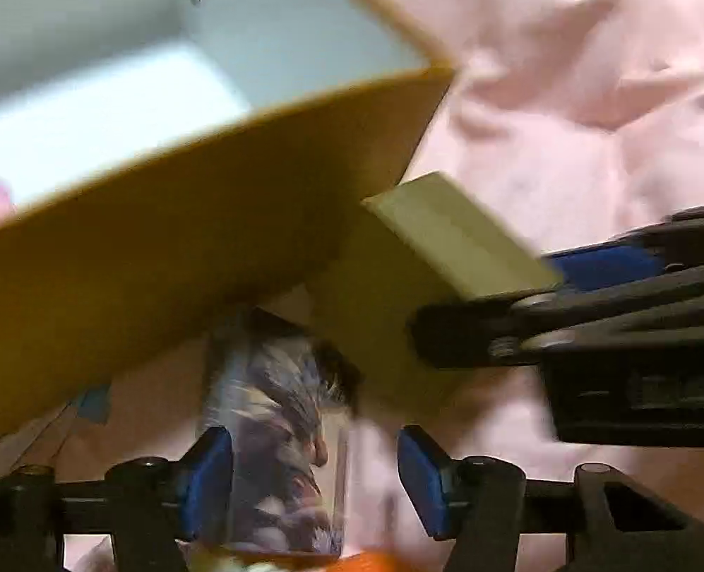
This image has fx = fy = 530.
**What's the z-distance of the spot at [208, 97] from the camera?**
27.7 cm

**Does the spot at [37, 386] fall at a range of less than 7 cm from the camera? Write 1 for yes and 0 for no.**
0

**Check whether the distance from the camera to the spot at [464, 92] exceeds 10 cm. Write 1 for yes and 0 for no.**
1

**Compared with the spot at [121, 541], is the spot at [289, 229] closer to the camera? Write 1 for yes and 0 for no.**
0

